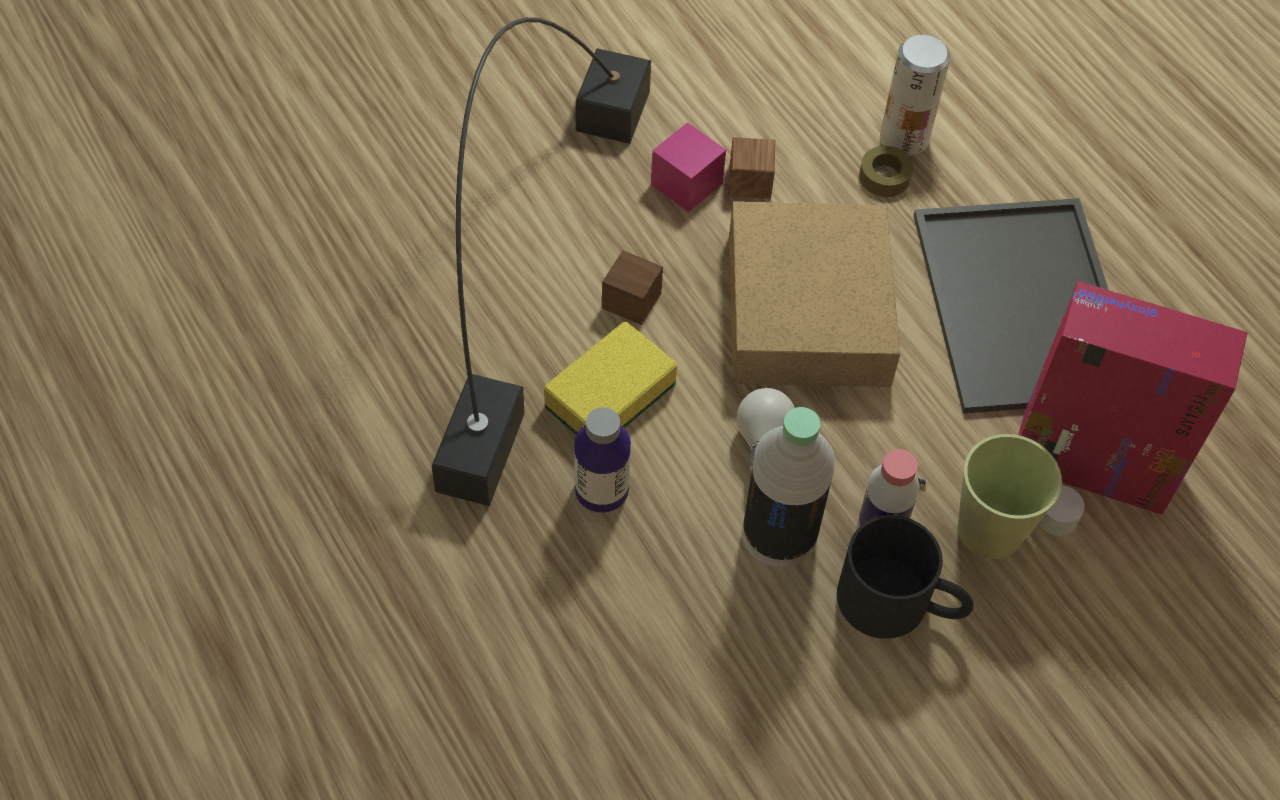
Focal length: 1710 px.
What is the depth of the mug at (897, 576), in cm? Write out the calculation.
Real size: about 10.3 cm
Endpoints: (880, 516), (913, 629)
Size in pixels = sqrt((913 - 880)^2 + (629 - 516)^2) = 118 px
Distance = focal length * real size / size in pixels = 1710 * 10.3 / 118 = 149.3 cm
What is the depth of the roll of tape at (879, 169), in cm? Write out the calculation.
Real size: about 5.2 cm
Endpoints: (861, 165), (910, 177)
Size in pixels = sqrt((910 - 861)^2 + (177 - 165)^2) = 50 px
Distance = focal length * real size / size in pixels = 1710 * 5.2 / 50 = 177.8 cm
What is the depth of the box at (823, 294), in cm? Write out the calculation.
Real size: about 15.9 cm
Endpoints: (730, 294), (894, 294)
Size in pixels = 894 - 730 = 164 px
Distance = focal length * real size / size in pixels = 1710 * 15.9 / 164 = 165.8 cm
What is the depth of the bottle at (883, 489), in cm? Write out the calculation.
Real size: about 4.3 cm
Endpoints: (867, 485), (915, 498)
Size in pixels = sqrt((915 - 867)^2 + (498 - 485)^2) = 50 px
Distance = focal length * real size / size in pixels = 1710 * 4.3 / 50 = 147.1 cm
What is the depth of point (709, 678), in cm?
149.3
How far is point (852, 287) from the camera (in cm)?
165.8
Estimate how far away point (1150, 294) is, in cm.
173.5
